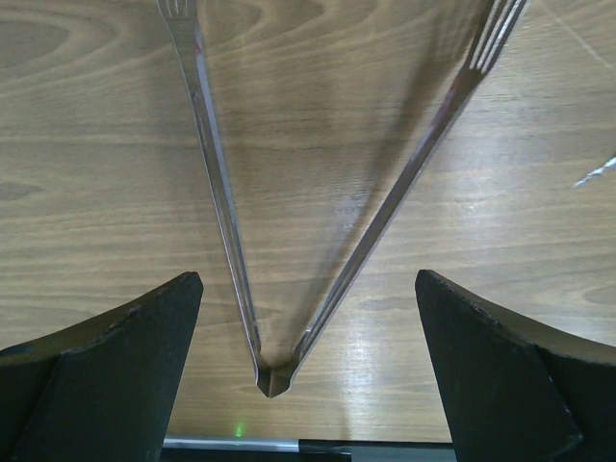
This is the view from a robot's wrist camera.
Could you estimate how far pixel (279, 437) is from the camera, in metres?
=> 0.302 m
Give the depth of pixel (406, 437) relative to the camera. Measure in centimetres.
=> 29.2 cm
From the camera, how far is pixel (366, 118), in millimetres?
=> 185 mm
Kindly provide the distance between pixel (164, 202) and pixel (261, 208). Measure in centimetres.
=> 5.6 cm
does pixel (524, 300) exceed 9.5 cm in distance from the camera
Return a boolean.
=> true
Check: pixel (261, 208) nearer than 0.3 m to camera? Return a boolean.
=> true
